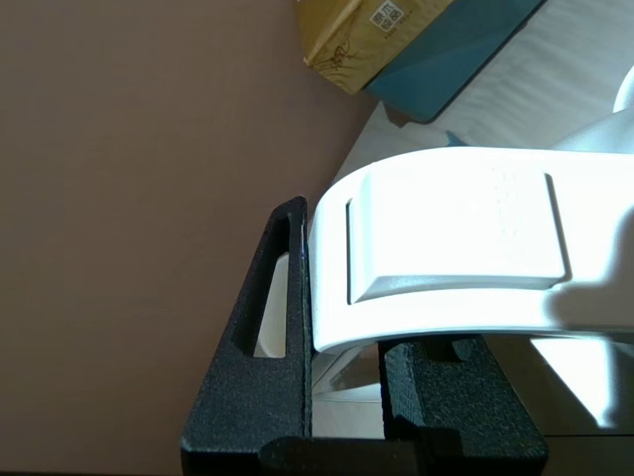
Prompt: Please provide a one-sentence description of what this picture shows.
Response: A black two-fingered gripper is positioned at a smooth white object with a raised rectangular panel, with a plain brown surface to the left and other items in the background.

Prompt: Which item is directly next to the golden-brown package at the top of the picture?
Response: A flat teal item is next to the golden-brown package.

Prompt: Need to know if the yellow packet located at [370, 20] is further from the camera than point [26, 375]. (yes/no)
Response: no

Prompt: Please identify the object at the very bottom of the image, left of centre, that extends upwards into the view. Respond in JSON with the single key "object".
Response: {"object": "black gripper finger"}

Prompt: I'm trying to tell which is farther from the camera, point [27, 179] or point [75, 415].
Response: point [75, 415]

